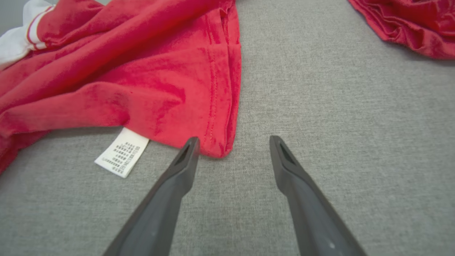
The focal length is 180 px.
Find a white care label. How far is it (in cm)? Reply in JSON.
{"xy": [122, 152], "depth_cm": 12.3}
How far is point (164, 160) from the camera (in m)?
0.119
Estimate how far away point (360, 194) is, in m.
0.100
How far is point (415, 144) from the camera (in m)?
0.111
